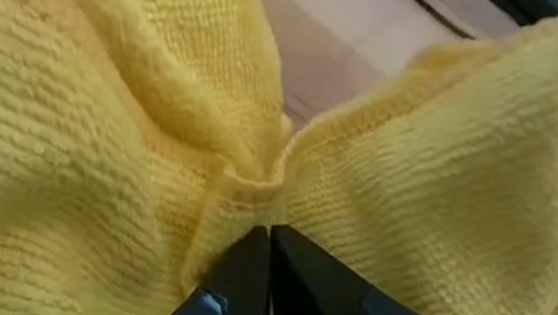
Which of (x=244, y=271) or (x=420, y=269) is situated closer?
(x=244, y=271)

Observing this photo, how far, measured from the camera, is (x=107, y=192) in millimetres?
89

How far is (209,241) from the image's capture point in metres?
0.104

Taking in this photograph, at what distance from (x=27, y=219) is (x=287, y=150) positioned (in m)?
0.059

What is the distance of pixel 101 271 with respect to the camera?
9.5 centimetres

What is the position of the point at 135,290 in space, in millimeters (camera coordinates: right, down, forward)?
(-30, 28, 99)

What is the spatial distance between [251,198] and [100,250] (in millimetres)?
34

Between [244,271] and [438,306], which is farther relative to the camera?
[438,306]

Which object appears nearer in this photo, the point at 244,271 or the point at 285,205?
the point at 244,271

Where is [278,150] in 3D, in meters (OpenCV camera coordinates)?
(0.000, -0.002, 0.118)

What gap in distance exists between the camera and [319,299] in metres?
0.074

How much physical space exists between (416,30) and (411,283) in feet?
0.413

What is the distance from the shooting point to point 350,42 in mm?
192

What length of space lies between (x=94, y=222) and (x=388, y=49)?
0.142 m

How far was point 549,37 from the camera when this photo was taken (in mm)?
101

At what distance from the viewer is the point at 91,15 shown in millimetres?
90

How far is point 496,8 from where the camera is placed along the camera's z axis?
20.8 cm
